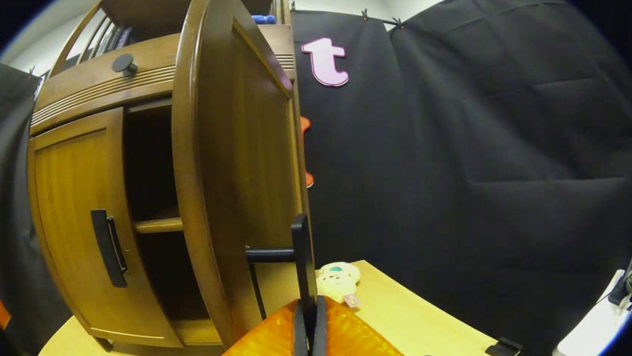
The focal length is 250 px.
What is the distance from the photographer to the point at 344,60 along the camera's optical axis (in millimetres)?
1030

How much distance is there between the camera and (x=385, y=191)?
1034mm

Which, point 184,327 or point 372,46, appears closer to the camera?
point 184,327

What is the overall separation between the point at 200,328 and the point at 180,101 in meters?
0.57

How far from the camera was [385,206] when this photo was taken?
103.4 centimetres

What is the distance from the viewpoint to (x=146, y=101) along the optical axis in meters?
0.31

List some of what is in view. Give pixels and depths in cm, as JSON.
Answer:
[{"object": "table", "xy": [417, 327], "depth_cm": 48.3}, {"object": "small plush toy", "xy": [339, 280], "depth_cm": 72.8}]

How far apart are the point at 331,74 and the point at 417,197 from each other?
751 millimetres

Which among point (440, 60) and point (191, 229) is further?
point (440, 60)

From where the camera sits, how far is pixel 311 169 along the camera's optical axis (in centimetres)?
97.6

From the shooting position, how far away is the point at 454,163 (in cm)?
86.4

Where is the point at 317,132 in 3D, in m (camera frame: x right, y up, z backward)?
(0.007, 0.217, -0.981)

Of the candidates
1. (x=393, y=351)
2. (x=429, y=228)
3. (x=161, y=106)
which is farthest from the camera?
(x=429, y=228)

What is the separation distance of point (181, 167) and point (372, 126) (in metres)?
1.01

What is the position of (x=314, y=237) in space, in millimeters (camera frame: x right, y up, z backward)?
(-5, -284, -983)

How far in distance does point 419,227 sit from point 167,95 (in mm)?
1098

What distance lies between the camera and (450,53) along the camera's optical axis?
2.682ft

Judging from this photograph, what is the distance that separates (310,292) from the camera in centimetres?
11.4
